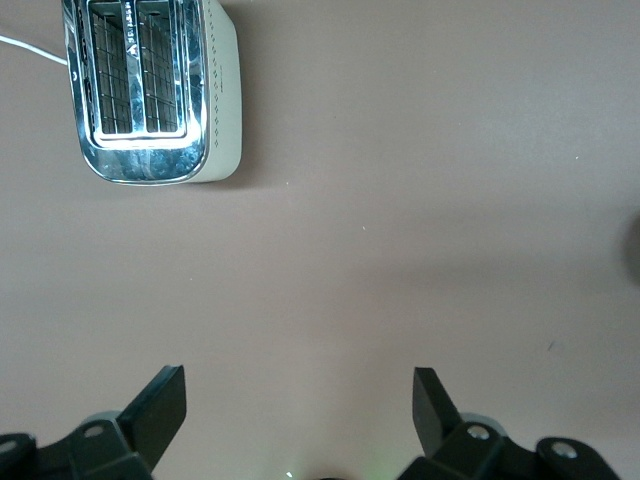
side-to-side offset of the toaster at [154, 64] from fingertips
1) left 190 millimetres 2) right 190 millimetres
1)

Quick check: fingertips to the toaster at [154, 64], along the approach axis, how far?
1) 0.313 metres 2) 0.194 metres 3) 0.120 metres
1)

